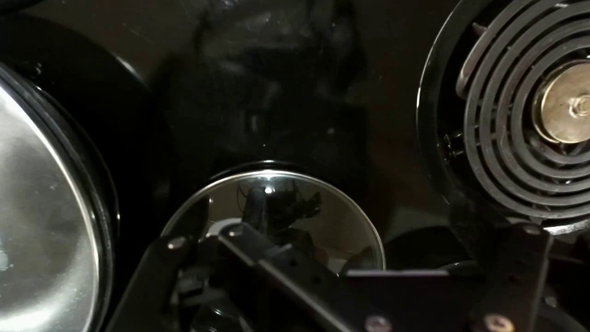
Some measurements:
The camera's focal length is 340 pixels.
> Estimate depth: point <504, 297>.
7.8 centimeters
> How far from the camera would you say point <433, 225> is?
29.4 centimeters
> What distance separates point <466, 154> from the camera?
26.9 centimeters
